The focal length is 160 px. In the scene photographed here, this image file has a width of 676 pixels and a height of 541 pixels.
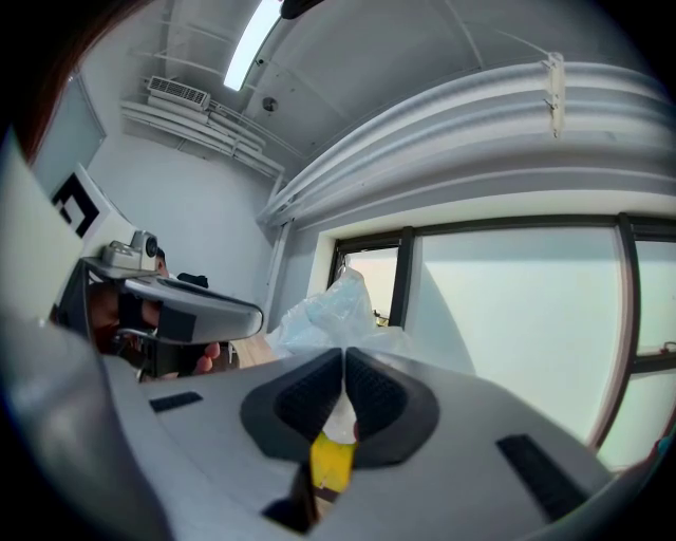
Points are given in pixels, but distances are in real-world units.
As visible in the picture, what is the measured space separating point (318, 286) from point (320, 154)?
1.924 m

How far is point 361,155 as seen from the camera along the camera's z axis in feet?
3.181

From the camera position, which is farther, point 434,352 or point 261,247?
point 261,247

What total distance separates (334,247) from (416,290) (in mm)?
1099

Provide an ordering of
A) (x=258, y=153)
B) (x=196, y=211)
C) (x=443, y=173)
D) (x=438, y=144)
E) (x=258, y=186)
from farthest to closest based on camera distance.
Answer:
(x=258, y=186)
(x=258, y=153)
(x=196, y=211)
(x=443, y=173)
(x=438, y=144)

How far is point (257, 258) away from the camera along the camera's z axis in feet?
7.318

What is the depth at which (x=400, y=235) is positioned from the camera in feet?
4.397

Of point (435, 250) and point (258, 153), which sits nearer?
point (435, 250)

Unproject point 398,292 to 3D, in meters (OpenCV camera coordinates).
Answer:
(0.451, 0.189, 1.213)

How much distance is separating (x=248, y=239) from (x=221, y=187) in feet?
2.861

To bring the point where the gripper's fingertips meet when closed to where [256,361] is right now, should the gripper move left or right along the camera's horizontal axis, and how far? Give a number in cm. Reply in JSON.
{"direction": "left", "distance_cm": 42.7}

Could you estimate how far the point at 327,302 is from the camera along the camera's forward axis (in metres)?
0.126

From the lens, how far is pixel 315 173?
1091 mm

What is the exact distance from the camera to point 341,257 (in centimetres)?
192.0

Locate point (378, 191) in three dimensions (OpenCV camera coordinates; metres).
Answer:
(0.311, -0.648, 1.252)

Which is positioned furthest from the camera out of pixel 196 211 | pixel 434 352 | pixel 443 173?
pixel 196 211

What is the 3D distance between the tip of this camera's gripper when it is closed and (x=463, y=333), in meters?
1.182

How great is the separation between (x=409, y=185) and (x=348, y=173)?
18.21 inches

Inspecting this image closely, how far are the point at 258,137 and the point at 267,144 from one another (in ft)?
0.974

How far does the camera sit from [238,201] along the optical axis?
1999 millimetres

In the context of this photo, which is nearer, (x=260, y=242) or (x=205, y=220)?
(x=205, y=220)

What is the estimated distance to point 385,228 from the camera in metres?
1.416

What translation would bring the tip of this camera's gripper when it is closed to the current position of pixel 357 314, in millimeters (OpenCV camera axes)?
(19, -17, 15)

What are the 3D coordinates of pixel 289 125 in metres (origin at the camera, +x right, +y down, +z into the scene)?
(-0.742, -2.048, 1.759)

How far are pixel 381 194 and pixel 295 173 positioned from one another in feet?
6.033

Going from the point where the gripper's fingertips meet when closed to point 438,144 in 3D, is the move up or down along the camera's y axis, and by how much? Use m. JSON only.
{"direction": "up", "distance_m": 0.712}

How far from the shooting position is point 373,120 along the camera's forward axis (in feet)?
2.142
